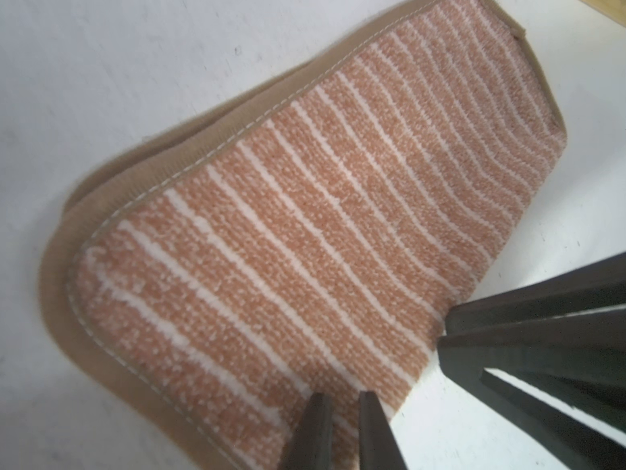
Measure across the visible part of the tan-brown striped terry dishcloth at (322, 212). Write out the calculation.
Real size: about 12.5 cm
Opposite edges: (203, 115), (445, 312)
Size in the image = sqrt((445 - 203)^2 + (312 - 115)^2) = 312 px
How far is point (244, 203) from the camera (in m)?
0.095
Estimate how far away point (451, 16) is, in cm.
15.6
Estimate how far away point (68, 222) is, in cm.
7.6
